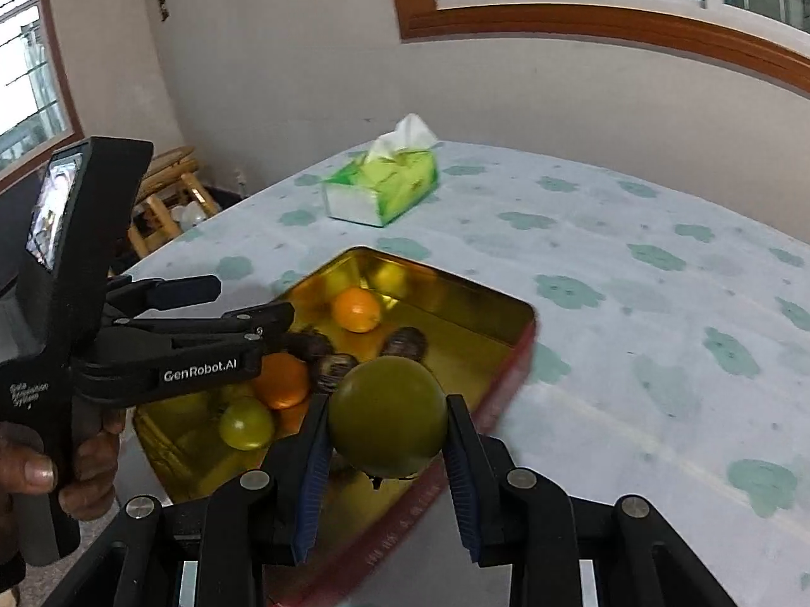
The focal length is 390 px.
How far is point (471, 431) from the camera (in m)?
0.095
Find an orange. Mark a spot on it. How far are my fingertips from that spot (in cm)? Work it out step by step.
Where the fingertips would meet: at (389, 413), depth ≈ 12.9 cm
Orange: at (355, 308), depth ≈ 30.5 cm
Forward = object depth - fingertip depth = 30.5 - 12.9 = 17.6 cm
Right of the fingertips ≈ -2.5 cm
Down from the fingertips ≈ -3.5 cm
Total distance = sqrt(forward^2 + right^2 + down^2) = sqrt(17.6^2 + (-2.5)^2 + (-3.5)^2) = 18.1 cm
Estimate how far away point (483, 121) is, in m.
0.846
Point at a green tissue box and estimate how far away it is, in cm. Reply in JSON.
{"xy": [373, 189], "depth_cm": 43.8}
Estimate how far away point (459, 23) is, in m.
0.717
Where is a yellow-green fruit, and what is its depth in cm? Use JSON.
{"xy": [387, 408], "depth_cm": 9.9}
